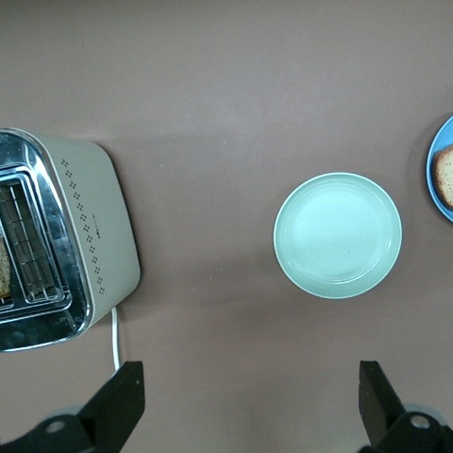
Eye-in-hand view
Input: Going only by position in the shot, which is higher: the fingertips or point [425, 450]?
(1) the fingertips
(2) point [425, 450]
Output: 1
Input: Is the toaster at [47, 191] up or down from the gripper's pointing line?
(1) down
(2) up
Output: 2
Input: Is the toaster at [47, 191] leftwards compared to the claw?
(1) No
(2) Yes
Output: 2
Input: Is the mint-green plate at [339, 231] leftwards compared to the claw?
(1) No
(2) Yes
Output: 1
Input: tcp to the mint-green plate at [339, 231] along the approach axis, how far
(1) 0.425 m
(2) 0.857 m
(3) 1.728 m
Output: 1
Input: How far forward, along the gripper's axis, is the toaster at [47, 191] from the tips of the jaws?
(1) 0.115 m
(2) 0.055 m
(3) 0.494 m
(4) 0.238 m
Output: 4
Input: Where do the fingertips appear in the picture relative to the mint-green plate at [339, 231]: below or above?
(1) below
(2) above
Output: 1
